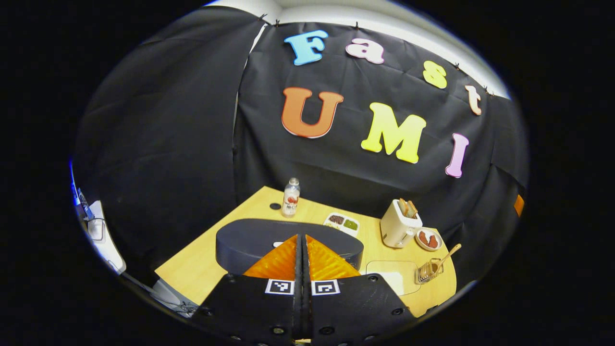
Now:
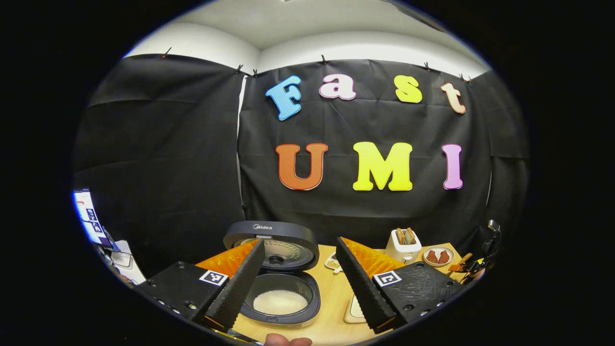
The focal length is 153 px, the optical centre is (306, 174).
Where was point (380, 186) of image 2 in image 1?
[388, 151]
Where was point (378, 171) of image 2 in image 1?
[389, 136]
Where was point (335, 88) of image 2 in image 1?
[363, 50]
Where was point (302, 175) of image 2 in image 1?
[309, 121]
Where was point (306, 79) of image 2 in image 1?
[334, 36]
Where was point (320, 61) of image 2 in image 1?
[352, 26]
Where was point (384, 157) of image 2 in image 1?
[398, 124]
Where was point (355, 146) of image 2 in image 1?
[372, 105]
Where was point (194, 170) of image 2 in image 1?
[187, 106]
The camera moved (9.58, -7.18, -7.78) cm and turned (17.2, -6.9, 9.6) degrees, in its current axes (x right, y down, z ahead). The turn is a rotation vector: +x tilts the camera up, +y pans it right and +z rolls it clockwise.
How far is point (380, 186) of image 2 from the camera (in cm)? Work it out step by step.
Same point in image 1: (388, 151)
Lens distortion: too large to triangulate
Depth by eye ≈ 74.7 cm
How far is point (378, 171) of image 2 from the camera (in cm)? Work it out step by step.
Same point in image 1: (389, 136)
Lens distortion: too large to triangulate
Depth by eye ≈ 74.7 cm
